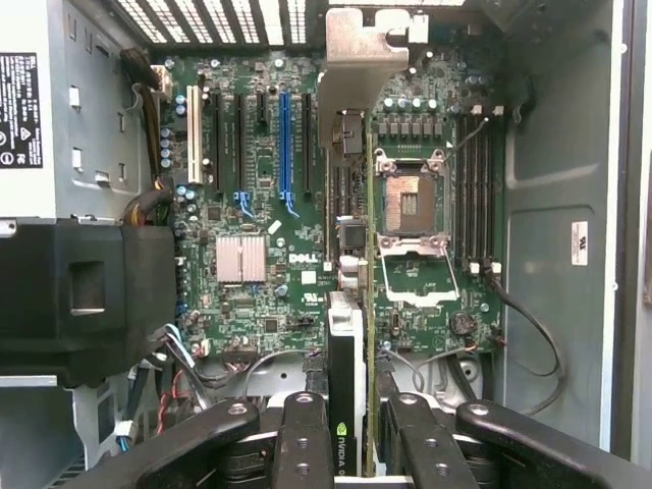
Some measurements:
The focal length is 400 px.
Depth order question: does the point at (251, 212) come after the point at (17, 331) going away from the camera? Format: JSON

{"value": true}

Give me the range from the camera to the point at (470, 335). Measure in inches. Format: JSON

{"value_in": 15.1}

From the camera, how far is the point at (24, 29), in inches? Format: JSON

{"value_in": 8.7}

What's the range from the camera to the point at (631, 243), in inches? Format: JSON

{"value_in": 9.1}

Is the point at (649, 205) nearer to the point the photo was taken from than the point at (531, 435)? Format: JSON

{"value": false}

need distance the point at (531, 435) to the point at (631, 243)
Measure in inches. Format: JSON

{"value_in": 7.9}

